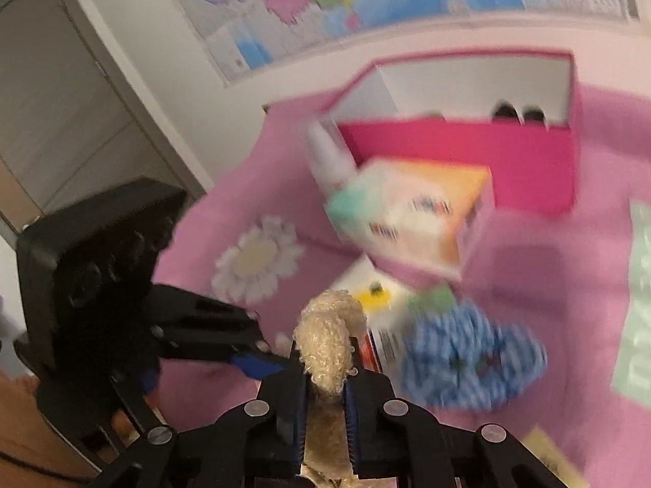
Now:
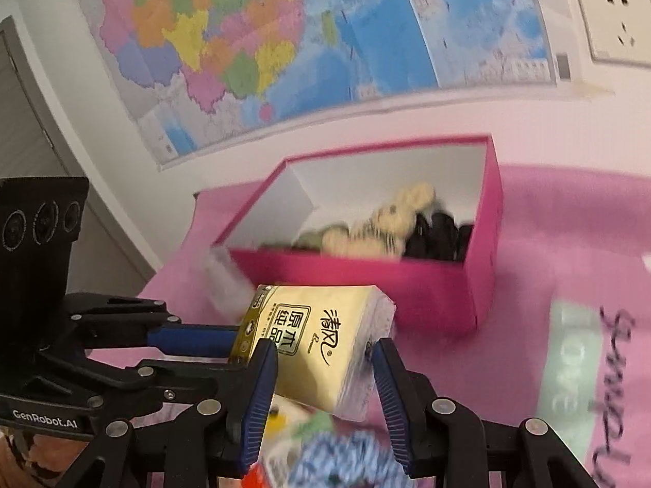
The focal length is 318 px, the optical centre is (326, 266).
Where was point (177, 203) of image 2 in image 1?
[244, 116]
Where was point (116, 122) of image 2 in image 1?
[179, 43]
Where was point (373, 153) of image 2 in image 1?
[464, 58]
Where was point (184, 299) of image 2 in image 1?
[261, 192]
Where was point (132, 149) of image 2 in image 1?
[197, 68]
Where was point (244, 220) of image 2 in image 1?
[337, 108]
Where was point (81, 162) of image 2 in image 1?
[137, 89]
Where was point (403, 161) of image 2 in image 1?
[493, 68]
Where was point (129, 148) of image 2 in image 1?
[193, 68]
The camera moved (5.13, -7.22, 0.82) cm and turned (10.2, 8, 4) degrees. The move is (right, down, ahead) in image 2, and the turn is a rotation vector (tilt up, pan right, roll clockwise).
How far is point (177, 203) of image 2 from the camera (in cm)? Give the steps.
In image 1: (244, 116)
Lens distortion: too large to triangulate
Depth ≈ 87.4 cm
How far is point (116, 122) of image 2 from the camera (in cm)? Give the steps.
In image 1: (179, 43)
Lens distortion: too large to triangulate
Depth ≈ 74.5 cm
